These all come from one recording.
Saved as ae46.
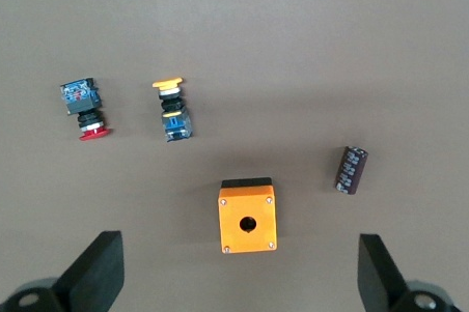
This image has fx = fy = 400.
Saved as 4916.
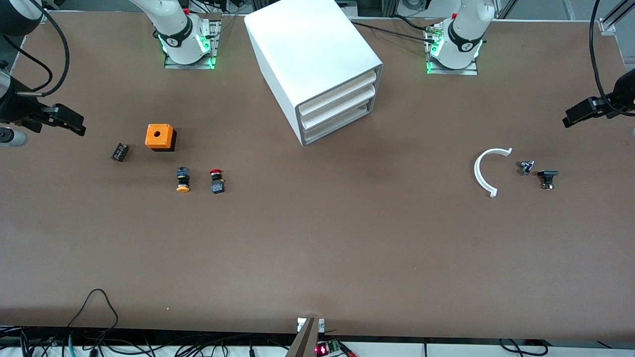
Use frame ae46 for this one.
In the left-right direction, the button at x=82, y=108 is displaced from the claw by 0.230 m to the left.
